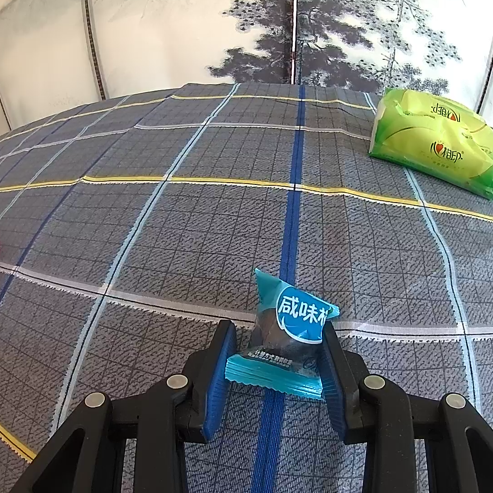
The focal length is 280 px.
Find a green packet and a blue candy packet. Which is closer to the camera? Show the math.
Green packet: pixel (422, 131), depth ≈ 19.5 cm
Blue candy packet: pixel (278, 360), depth ≈ 9.8 cm
Comparison: 9.8 < 19.5
Answer: blue candy packet
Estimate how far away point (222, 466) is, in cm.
8.8
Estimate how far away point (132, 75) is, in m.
0.506
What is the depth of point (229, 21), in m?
0.404
